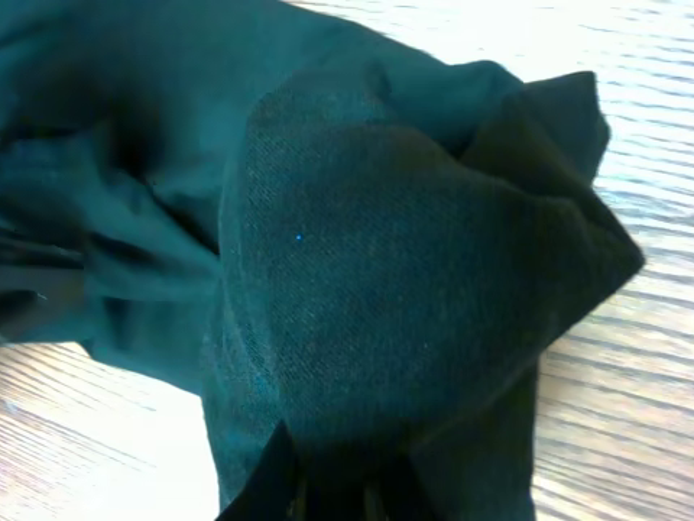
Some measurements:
Out of the surface at (x=411, y=342) and the surface at (x=616, y=498), which one is the farther away? Answer in a sentence.
Answer:
Looking at the surface at (x=411, y=342) and the surface at (x=616, y=498), the one further back is the surface at (x=616, y=498).
Estimate the distance between the camera and the surface at (x=597, y=450). I need it in inches. Answer in a sentence.
Answer:
The distance from the camera to the surface at (x=597, y=450) is 7.5 in.
Depth reading at the surface at (x=39, y=246) in inches? Answer in a sentence.
Answer:
The distance from the camera to the surface at (x=39, y=246) comes out to 5.6 in.
From the camera, how far is the surface at (x=262, y=34) in inches? Answer in a sentence.
Answer:
The camera sees the surface at (x=262, y=34) at a depth of 7.5 in.
